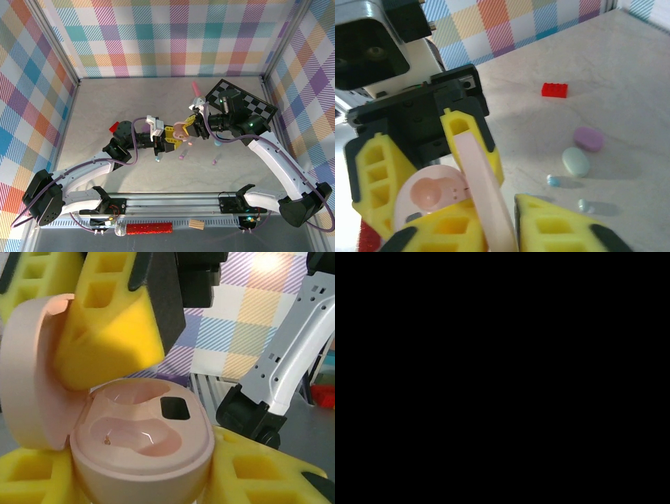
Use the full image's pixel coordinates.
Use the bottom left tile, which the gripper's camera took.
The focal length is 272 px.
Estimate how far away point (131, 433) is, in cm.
7.1
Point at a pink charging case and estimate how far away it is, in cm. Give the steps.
Pixel: (142, 444)
Edges: (3, 334), (198, 494)
Span in pixels = √((198 - 3)² + (494 - 334)²) = 252 px
Real span ≈ 6.1 cm
Depth = focal length · real span / span in pixels = 272 · 6.1 / 252 = 6.6 cm
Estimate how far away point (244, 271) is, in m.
0.636
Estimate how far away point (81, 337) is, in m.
0.080
